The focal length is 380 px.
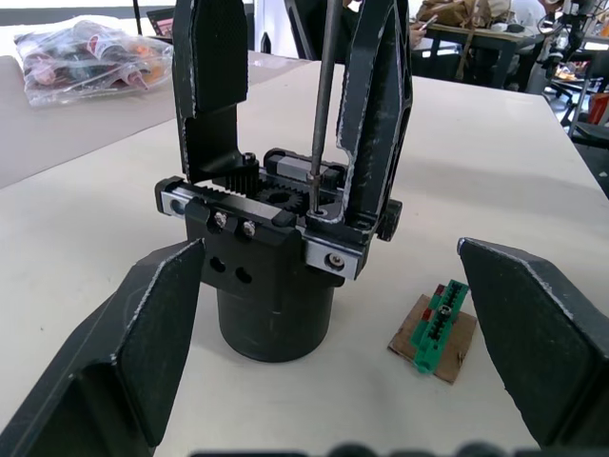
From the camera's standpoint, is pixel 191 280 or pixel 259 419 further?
pixel 259 419

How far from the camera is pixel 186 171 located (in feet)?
0.415

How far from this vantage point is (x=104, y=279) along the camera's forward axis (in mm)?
181

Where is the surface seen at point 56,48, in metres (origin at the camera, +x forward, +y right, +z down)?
(0.426, -0.286, -0.204)

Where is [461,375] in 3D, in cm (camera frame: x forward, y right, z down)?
(14.9, 6.3, 6.1)

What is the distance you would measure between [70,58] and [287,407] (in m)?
0.456

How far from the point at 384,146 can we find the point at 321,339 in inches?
3.51

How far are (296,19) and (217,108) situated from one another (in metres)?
1.124

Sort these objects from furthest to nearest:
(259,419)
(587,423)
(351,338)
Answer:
1. (351,338)
2. (259,419)
3. (587,423)

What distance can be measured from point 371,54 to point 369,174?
0.031m

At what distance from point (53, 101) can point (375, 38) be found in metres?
0.416

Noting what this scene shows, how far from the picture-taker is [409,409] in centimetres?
13.6

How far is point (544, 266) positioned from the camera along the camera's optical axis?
2.98 inches

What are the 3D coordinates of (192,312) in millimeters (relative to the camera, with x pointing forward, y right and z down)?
(88, -27, 21)

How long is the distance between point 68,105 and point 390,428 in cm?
43.2

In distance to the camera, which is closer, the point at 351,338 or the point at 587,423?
the point at 587,423

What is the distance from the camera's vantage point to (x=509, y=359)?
7.8 cm

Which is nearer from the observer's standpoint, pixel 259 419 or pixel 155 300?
pixel 155 300

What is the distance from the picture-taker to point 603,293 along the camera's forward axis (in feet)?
0.651

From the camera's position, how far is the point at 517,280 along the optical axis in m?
0.077

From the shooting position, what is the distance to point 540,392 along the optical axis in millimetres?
69

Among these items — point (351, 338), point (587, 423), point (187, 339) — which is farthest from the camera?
point (351, 338)

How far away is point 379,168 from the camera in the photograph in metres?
0.102
